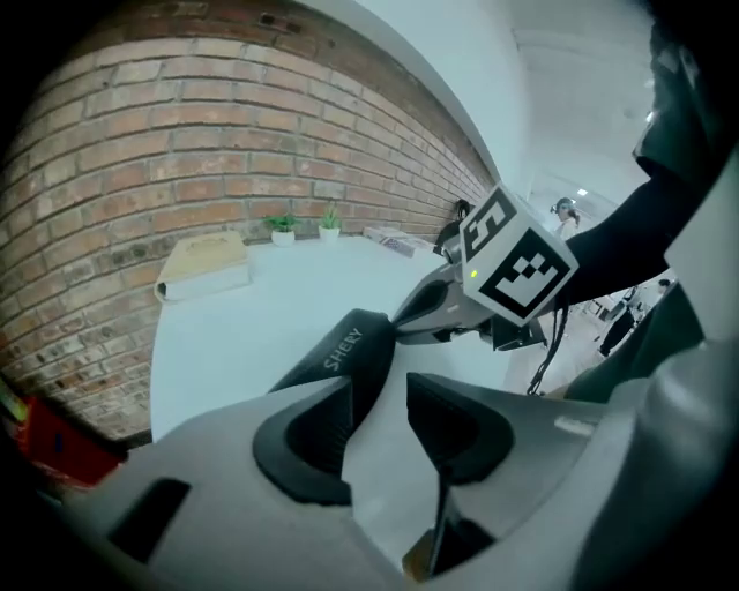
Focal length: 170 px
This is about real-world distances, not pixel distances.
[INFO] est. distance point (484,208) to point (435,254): 59.9 cm.
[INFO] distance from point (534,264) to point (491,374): 20.2 cm.
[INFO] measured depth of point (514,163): 113.2 cm.
